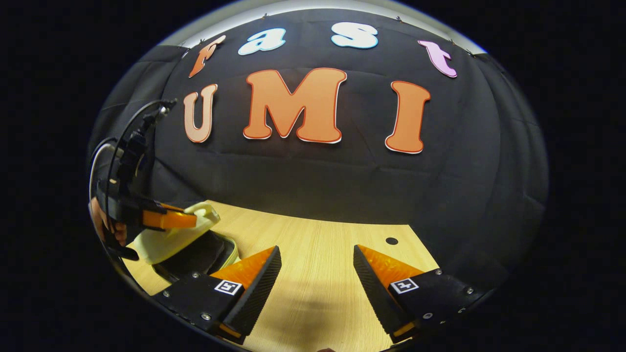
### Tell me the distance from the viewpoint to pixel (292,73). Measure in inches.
15.9 inches

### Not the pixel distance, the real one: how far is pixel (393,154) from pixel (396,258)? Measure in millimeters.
399 millimeters

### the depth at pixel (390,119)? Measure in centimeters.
42.9 centimeters

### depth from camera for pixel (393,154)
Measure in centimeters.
47.8 centimeters

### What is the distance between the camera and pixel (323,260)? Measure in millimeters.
420 millimeters

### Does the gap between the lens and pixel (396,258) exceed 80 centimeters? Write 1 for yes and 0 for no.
0

